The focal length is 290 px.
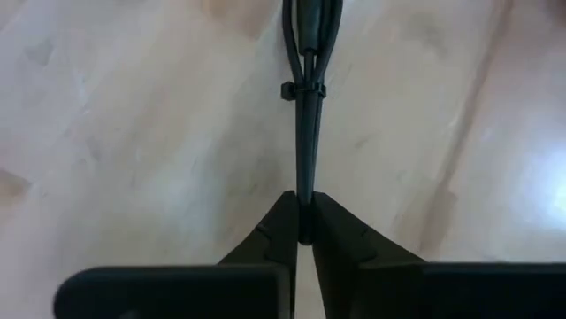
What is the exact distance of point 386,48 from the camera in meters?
0.131

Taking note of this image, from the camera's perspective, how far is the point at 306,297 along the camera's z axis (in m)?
0.111

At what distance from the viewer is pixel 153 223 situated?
10.9 centimetres

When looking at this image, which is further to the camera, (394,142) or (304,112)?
(394,142)

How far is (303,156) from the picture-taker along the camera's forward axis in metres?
0.102

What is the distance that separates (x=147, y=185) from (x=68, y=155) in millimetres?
32

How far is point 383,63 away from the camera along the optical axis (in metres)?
0.129

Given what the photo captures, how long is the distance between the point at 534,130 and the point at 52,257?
0.688 ft

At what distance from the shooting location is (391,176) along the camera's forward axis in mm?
122

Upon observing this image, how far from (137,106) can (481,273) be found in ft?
0.389

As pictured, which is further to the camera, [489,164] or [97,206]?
[489,164]

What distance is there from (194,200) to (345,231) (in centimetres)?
6.3

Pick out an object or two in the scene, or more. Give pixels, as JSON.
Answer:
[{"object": "tie", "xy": [303, 90]}]

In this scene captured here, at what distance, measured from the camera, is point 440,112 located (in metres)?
0.129

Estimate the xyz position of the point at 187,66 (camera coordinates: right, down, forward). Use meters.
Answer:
(-0.039, -0.038, 0.119)

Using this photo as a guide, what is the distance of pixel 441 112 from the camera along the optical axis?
0.424ft

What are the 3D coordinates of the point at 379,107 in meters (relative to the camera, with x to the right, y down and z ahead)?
(0.043, -0.022, 0.126)

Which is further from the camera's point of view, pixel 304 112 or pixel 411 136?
pixel 411 136
